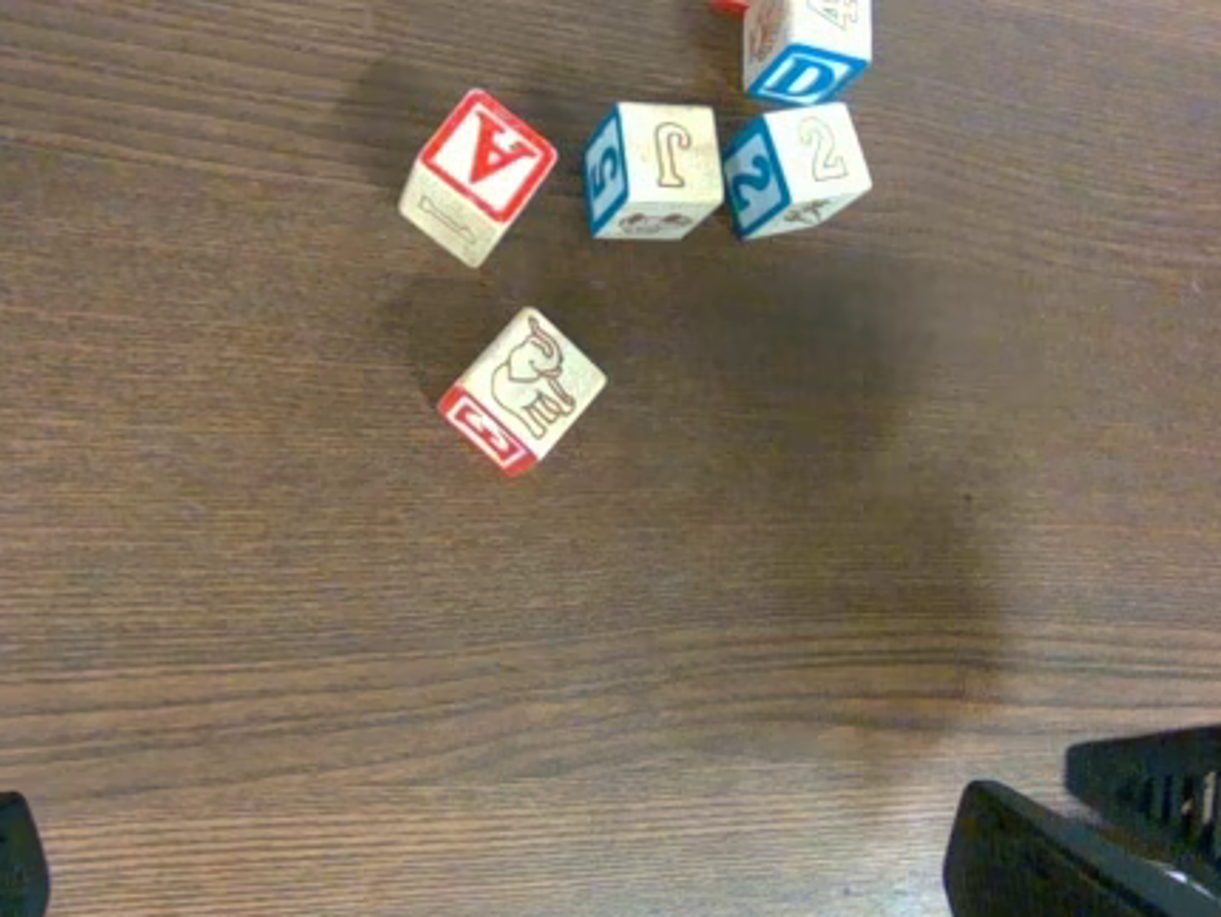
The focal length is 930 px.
1. gripper aperture needed for the block located at (484, 166)?
a) 6.1 cm b) 1.6 cm c) 3.1 cm d) 0.8 cm
c) 3.1 cm
2. Compute the depth of the block located at (484, 166) in camera coordinates.
a) 25.0 cm b) 6.6 cm c) 12.8 cm
a) 25.0 cm
